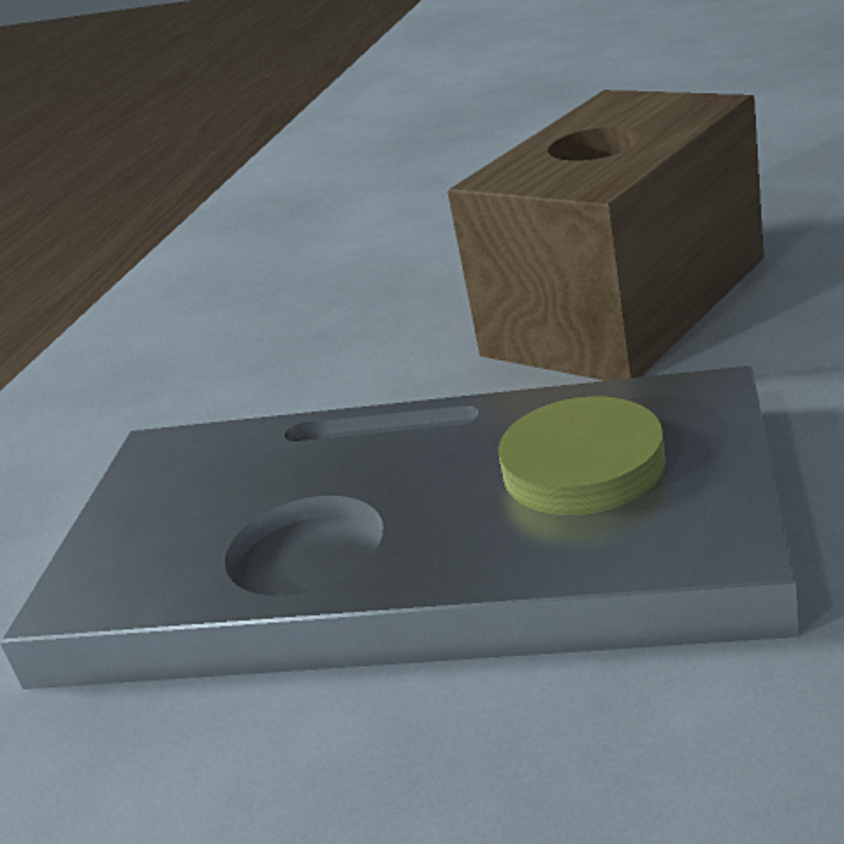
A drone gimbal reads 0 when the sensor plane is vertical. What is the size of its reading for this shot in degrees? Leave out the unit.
30
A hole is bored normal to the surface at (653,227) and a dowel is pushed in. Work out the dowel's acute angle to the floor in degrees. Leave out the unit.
0
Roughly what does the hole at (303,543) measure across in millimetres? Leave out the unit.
32
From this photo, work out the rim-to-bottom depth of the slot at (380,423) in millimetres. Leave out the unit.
4
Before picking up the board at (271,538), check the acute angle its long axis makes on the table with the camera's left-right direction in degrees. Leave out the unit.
8
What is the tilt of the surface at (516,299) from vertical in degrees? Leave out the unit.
0
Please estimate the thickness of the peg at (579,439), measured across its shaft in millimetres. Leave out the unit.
33
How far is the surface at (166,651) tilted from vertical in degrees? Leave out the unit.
0
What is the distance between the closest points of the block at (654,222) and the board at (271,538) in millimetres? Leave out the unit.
18
